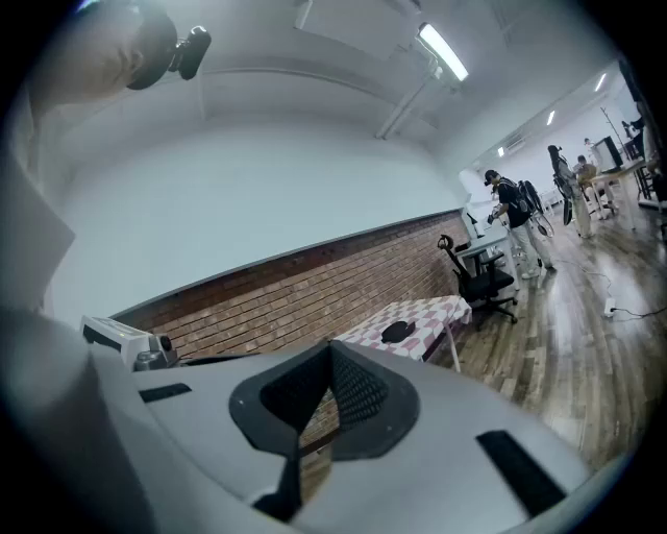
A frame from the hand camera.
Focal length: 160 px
true distance the case at column 396, row 334 to point column 461, row 141 (metres): 3.627
farther of point column 320, row 238 and the table at column 421, row 311: point column 320, row 238
distance between the table at column 421, row 311 and point column 408, row 154 (metres): 2.516
larger camera distance point column 257, row 184 or the case at column 396, row 334: point column 257, row 184
